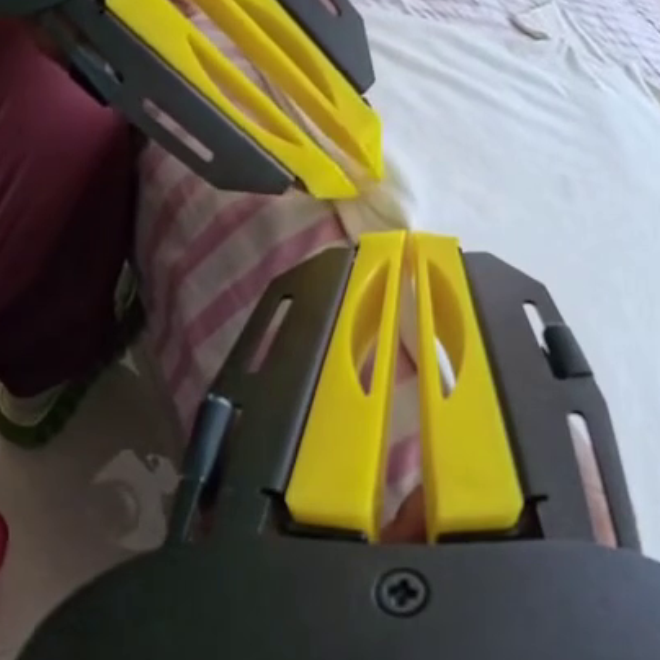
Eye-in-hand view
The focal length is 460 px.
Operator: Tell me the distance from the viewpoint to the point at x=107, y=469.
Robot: 75.7 centimetres
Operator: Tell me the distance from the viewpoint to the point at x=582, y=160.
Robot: 37.3 centimetres
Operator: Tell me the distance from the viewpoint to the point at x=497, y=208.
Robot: 29.4 centimetres
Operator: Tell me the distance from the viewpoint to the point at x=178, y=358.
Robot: 35.6 centimetres
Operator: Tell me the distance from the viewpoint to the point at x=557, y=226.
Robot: 31.4 centimetres
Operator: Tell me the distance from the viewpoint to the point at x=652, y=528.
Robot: 23.3 centimetres
